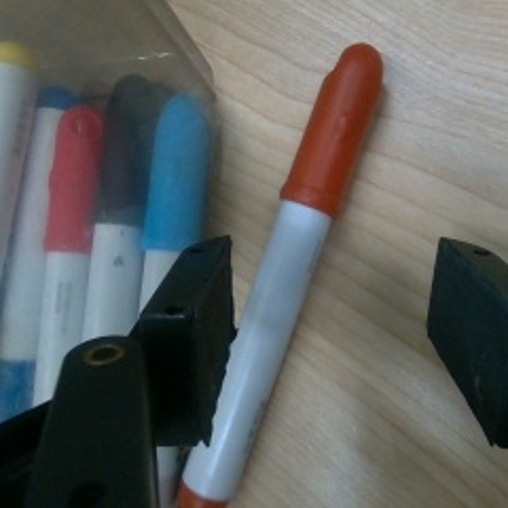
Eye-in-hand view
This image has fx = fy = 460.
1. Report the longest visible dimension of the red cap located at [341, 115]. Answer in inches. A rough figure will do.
about 2 in
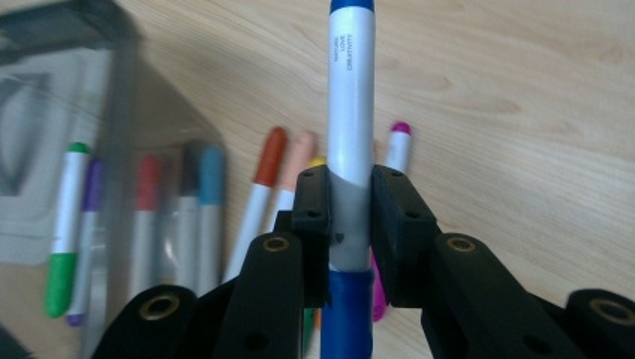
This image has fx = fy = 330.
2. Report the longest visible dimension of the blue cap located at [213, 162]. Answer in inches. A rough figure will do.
about 2 in
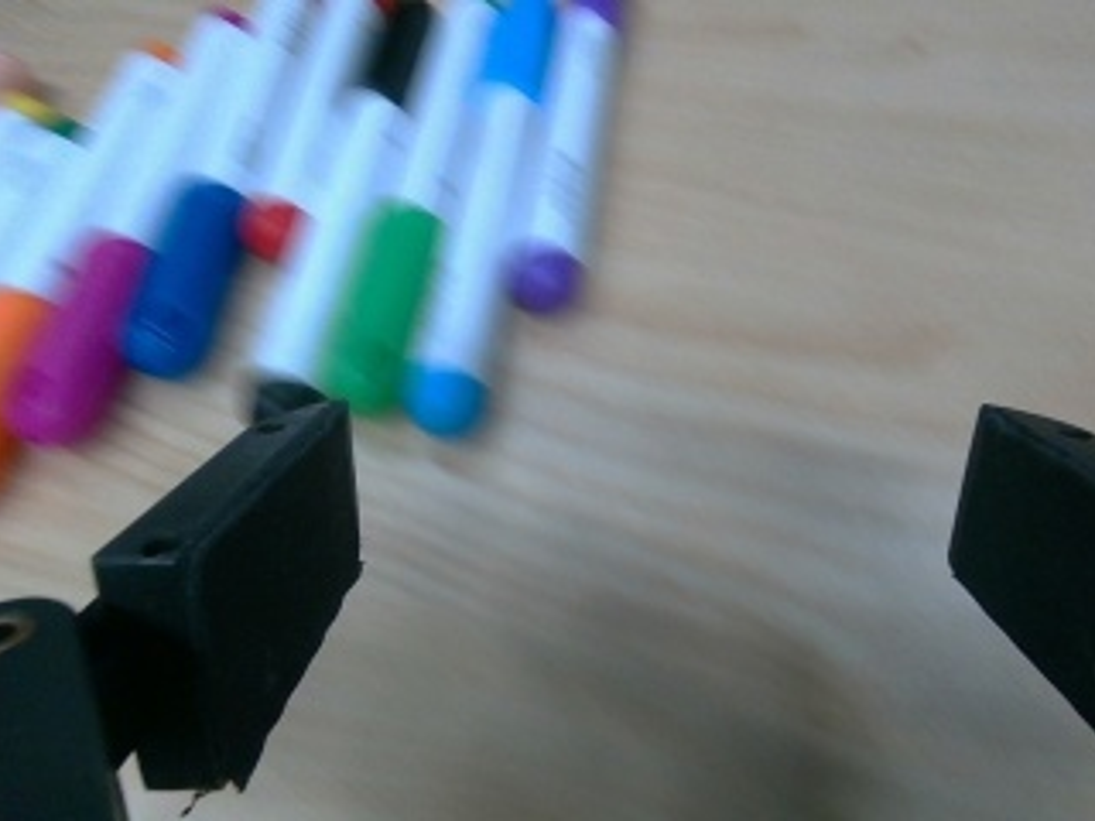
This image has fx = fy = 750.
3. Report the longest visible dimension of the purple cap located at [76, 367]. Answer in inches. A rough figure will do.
about 2 in
